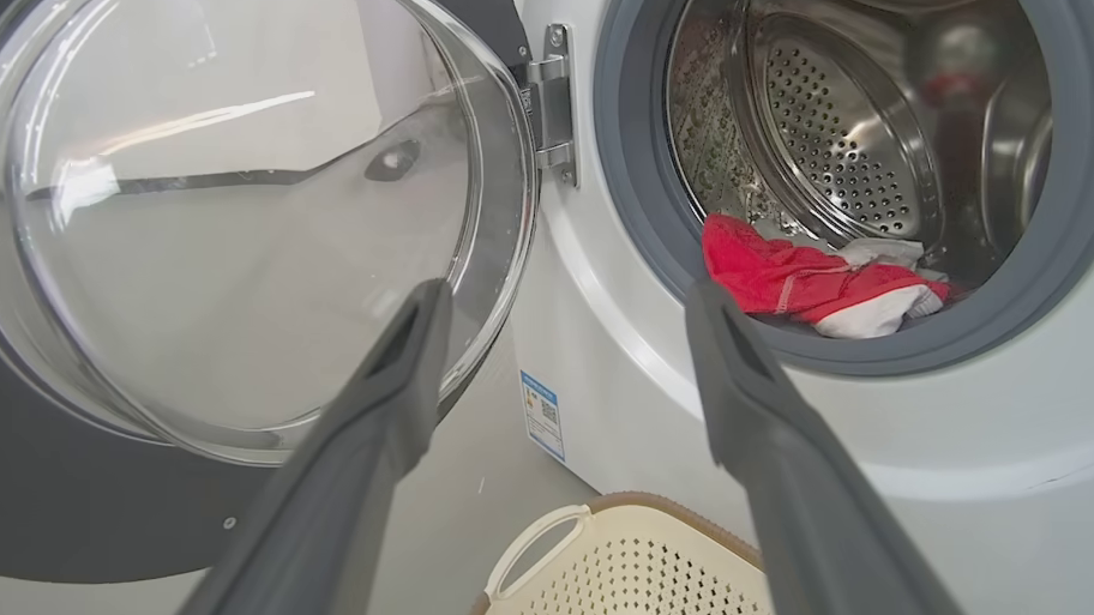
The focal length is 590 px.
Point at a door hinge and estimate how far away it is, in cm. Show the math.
Position in the image: (547, 96)
Opposite edges: (545, 35), (551, 172)
Size in the image = √((551 − 545)² + (172 − 35)²) = 137 px
Real size ≈ 11.7 cm
Depth = focal length × real size / size in the image = 590 × 11.7 / 137 = 50.4 cm
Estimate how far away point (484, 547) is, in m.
0.662
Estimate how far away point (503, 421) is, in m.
0.845
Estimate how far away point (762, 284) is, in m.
0.462
